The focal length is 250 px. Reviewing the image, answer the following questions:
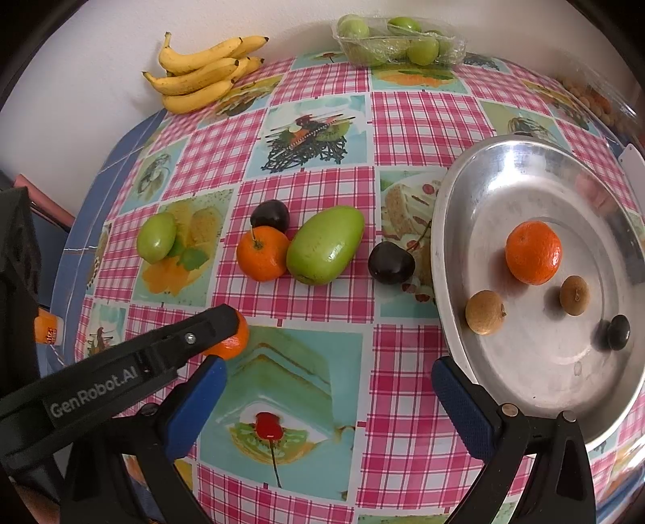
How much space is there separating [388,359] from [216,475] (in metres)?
0.155

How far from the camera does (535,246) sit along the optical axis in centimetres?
10.3

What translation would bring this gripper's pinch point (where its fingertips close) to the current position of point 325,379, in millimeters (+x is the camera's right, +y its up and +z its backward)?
(-2, -20, -12)

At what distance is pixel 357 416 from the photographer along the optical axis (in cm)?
13.0

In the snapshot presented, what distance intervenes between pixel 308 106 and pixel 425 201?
0.176m

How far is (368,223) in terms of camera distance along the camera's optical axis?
166mm

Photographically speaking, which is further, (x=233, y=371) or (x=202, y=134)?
(x=202, y=134)

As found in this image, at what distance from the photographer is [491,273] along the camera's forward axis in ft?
0.441

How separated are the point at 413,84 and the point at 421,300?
9.82 inches

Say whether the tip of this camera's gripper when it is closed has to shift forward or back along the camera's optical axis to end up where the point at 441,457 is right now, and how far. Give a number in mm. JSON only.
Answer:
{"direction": "back", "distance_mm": 20}

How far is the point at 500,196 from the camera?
0.145 metres

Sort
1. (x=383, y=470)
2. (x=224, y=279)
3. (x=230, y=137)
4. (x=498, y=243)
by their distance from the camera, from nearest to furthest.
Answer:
(x=383, y=470)
(x=498, y=243)
(x=224, y=279)
(x=230, y=137)

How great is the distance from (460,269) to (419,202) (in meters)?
0.058

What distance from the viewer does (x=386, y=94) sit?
0.205 m

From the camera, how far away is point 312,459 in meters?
0.126

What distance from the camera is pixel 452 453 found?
0.108 meters

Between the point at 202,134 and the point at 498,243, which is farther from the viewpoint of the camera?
the point at 202,134

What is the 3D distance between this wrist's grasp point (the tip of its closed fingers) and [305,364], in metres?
0.026

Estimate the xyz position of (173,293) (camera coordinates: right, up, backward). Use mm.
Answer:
(-135, -8, -188)

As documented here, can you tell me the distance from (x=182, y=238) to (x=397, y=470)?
0.257 metres

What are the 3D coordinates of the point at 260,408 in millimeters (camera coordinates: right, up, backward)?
(-44, -81, -144)

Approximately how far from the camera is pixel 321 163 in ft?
0.628

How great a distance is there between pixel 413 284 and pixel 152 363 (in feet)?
0.458

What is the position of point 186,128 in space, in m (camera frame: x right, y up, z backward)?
(-0.218, 0.243, -0.283)

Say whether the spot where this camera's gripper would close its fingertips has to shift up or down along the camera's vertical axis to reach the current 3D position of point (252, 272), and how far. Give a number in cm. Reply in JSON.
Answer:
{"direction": "up", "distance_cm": 4.4}

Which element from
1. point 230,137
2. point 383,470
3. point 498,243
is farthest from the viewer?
point 230,137

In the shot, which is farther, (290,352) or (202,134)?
(202,134)
